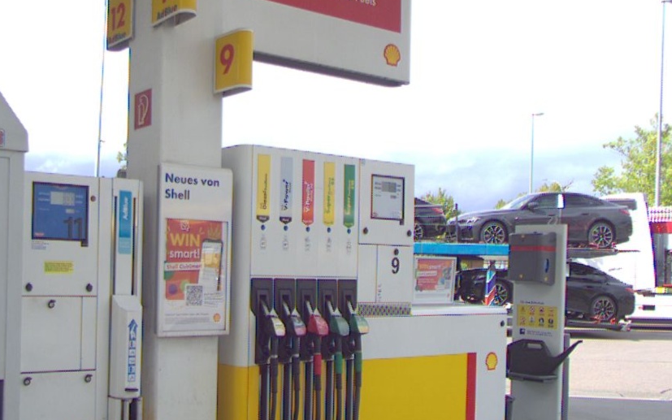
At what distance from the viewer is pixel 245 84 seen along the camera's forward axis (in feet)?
13.7

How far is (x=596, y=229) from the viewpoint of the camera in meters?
22.5

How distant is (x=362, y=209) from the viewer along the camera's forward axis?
5.03 m

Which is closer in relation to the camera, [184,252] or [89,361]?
[89,361]

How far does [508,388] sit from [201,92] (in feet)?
12.2

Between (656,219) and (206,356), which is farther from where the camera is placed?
(656,219)

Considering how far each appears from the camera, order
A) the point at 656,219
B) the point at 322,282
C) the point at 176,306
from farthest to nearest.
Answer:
the point at 656,219 > the point at 322,282 > the point at 176,306

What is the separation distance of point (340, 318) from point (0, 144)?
2285 mm

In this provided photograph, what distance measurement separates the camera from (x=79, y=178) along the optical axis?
380cm

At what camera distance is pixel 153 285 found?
402 cm

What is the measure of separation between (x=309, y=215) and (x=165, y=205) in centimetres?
97

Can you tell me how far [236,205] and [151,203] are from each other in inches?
20.9

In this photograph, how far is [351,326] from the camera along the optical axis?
15.8 feet

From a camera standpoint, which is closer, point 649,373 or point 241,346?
point 241,346

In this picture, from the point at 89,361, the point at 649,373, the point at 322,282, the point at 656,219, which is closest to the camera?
the point at 89,361

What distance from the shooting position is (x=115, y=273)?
3920 mm

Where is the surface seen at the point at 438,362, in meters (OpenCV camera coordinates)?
(0.66, 0.98, 5.47)

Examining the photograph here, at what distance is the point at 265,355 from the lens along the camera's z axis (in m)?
4.41

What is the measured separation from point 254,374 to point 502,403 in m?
2.85

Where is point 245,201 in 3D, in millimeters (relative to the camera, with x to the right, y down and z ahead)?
(-506, -51, 4430)

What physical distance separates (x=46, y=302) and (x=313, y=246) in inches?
66.7

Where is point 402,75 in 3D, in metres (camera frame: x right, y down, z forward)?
(0.41, -0.85, 5.50)

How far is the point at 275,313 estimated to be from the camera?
4.51 metres
